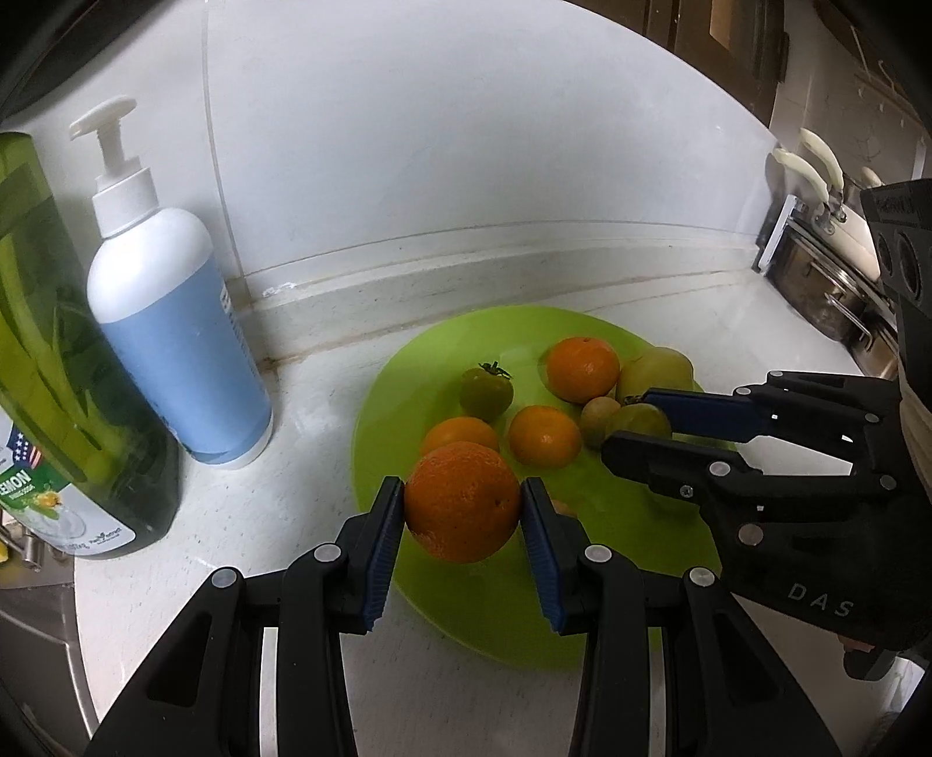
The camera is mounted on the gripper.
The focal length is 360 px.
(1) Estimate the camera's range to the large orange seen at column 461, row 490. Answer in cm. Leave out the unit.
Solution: 10.2
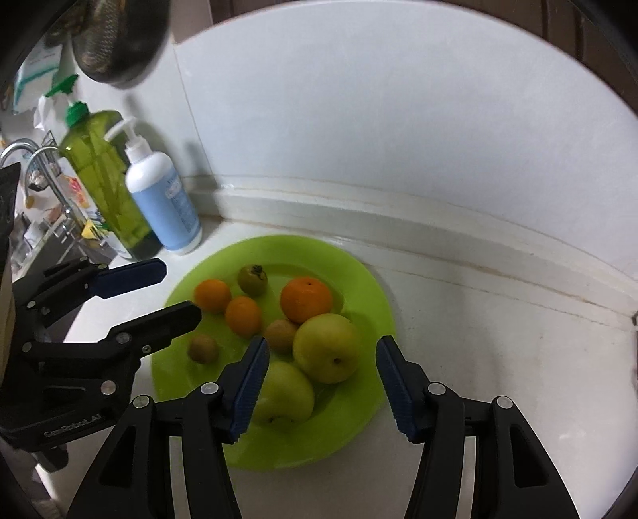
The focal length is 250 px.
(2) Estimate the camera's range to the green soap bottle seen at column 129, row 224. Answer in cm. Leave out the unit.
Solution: 24.0
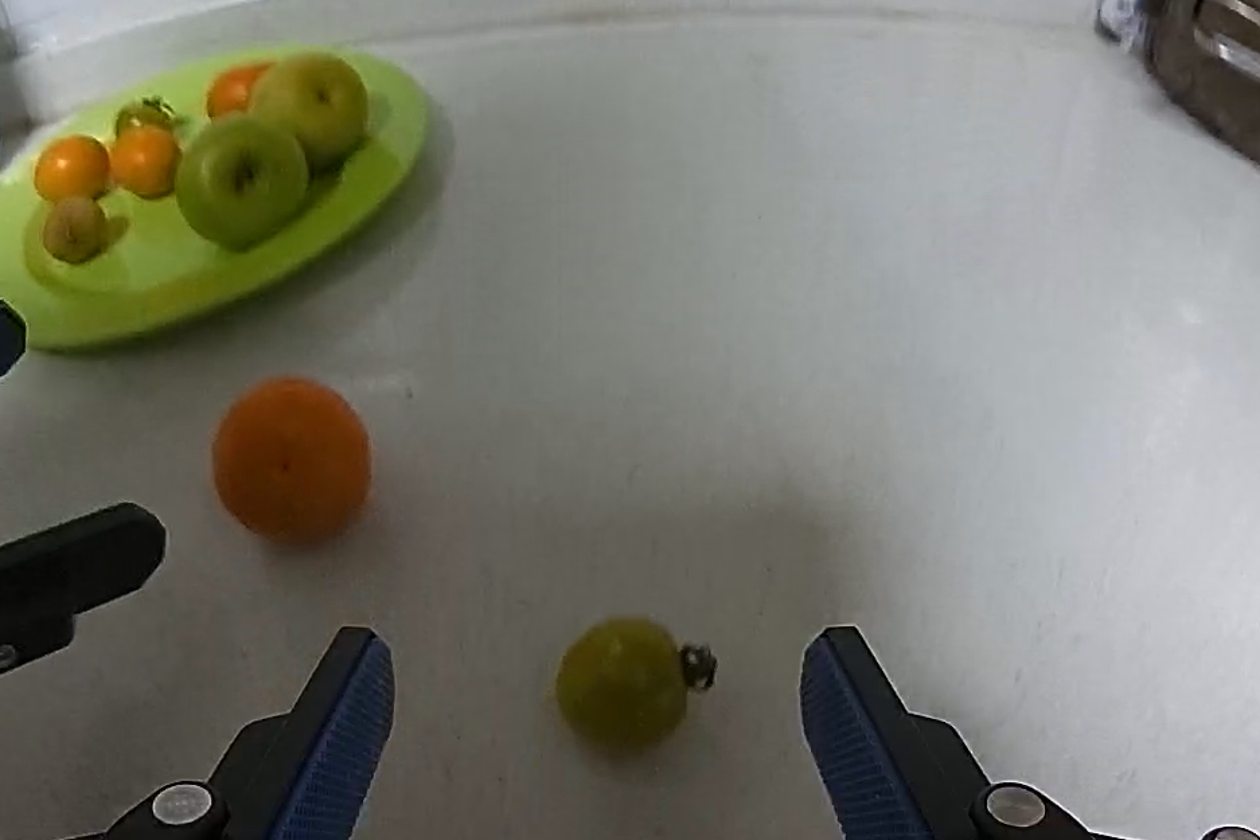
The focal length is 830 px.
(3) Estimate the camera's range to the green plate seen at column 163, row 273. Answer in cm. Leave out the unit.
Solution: 28.3
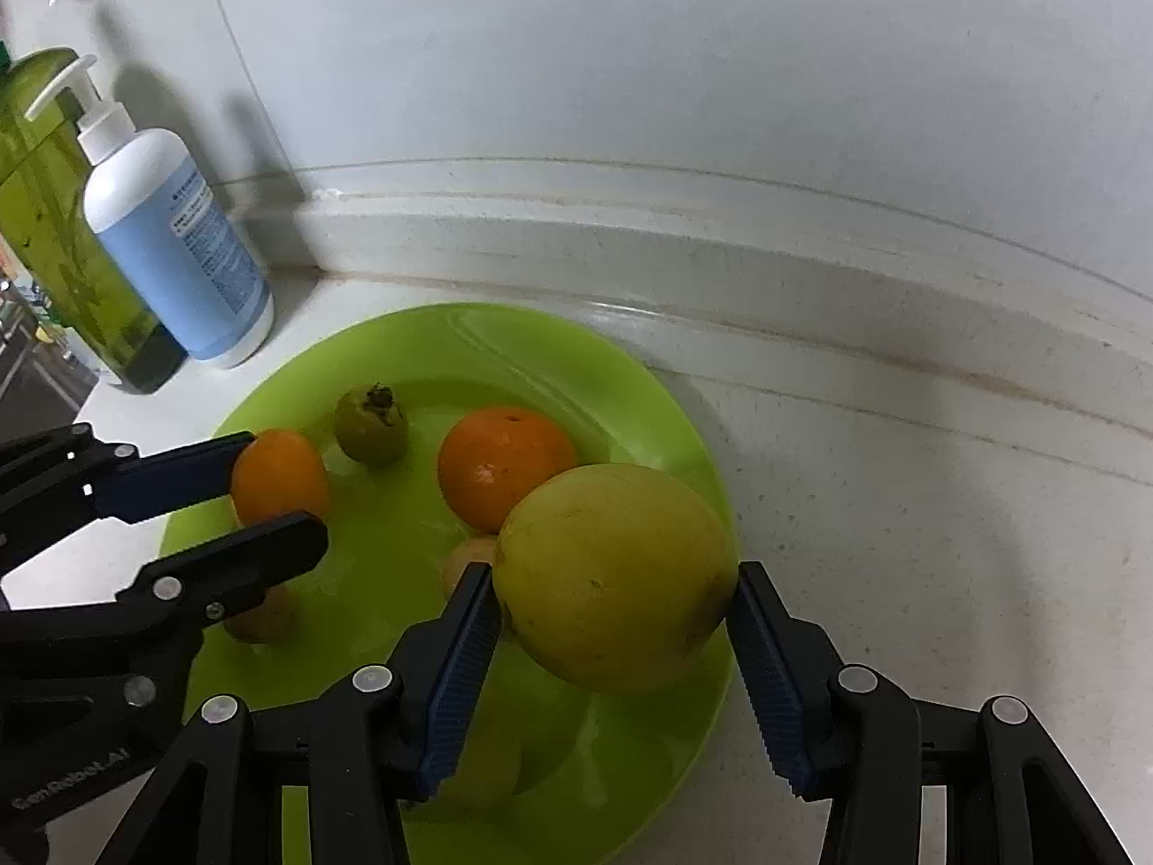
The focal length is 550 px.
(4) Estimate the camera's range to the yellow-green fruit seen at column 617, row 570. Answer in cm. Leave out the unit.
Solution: 9.5
